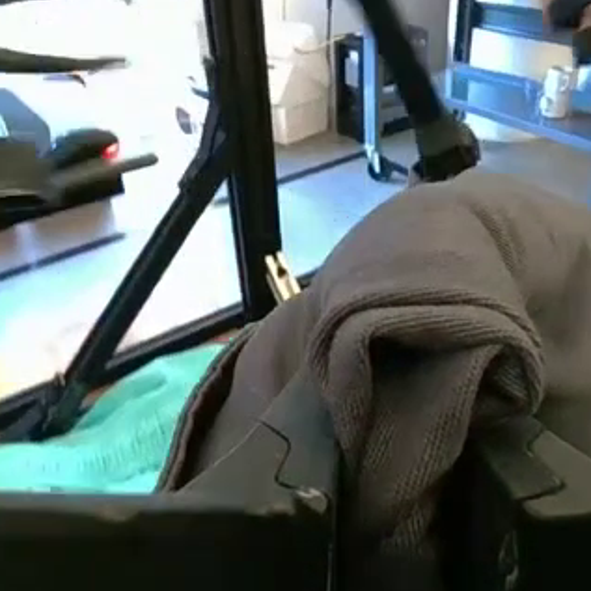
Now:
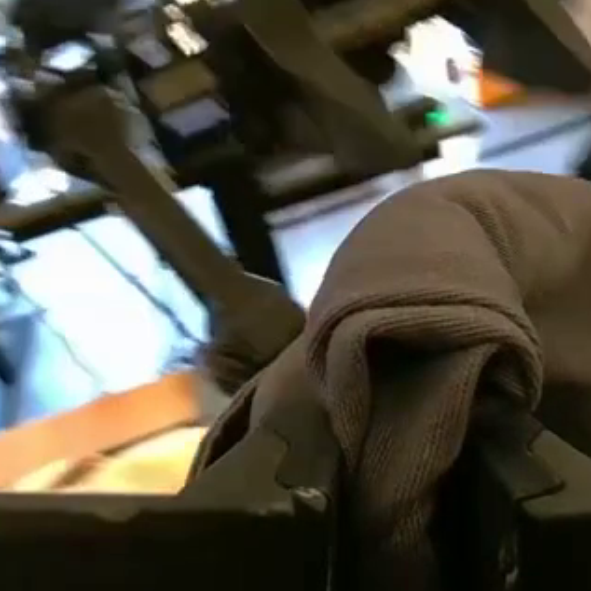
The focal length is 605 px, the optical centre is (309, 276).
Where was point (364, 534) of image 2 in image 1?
on the gripper
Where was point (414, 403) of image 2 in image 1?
on the gripper
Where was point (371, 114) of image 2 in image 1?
moved
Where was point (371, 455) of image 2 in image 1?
on the gripper
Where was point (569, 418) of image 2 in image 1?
moved
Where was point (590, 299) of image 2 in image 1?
moved
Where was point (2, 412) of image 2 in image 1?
out of view
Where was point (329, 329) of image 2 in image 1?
on the gripper
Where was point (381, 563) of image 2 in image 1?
on the gripper
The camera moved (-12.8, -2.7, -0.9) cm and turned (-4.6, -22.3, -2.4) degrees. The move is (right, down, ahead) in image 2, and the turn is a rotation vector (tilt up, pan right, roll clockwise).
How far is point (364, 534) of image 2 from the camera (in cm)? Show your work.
Match in image 1: it moves with the camera, so can't triangulate
Depth by eye ≈ 7.6 cm
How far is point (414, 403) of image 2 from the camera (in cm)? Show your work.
Match in image 1: it moves with the camera, so can't triangulate
Depth by eye ≈ 7.9 cm
